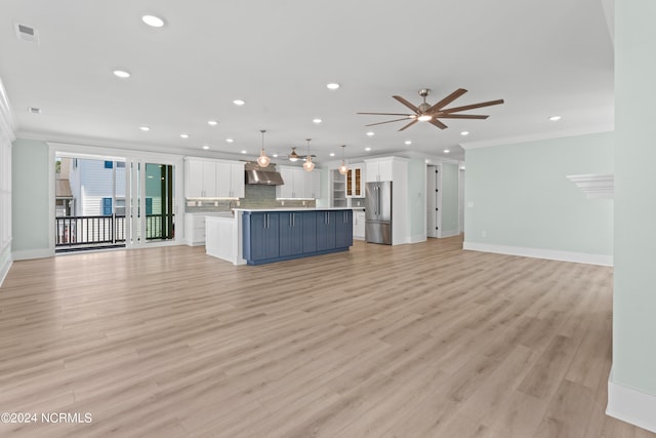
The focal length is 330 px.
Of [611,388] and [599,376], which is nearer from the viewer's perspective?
[611,388]

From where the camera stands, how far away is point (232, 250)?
6.38 metres

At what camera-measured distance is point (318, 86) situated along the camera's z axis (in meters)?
4.11

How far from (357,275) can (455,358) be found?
2.83 meters

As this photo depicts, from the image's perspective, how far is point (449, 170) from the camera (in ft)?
36.2

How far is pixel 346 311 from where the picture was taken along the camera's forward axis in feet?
11.5

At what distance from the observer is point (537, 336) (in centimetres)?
288

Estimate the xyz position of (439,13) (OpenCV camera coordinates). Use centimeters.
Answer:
(86, -159, 252)

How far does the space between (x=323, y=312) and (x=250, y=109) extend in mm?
3372

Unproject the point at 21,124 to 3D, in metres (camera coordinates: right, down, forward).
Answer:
(-5.77, -1.77, 6.11)

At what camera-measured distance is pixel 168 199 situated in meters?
9.16

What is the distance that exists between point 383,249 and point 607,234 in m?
4.42

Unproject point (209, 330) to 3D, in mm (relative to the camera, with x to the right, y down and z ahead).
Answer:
(-1086, 1025, 2982)

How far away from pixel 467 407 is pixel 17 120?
7.95 m

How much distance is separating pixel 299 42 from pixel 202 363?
2.81m

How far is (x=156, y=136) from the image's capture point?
7289 mm

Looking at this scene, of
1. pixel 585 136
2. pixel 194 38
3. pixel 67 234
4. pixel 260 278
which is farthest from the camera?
pixel 67 234

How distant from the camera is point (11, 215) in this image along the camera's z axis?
255 inches

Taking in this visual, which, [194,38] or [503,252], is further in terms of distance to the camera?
[503,252]

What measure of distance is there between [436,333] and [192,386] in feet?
6.62

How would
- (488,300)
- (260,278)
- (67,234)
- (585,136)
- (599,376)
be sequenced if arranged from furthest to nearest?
(67,234) > (585,136) > (260,278) > (488,300) > (599,376)

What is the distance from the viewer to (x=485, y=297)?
4020mm

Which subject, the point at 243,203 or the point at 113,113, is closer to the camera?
the point at 113,113
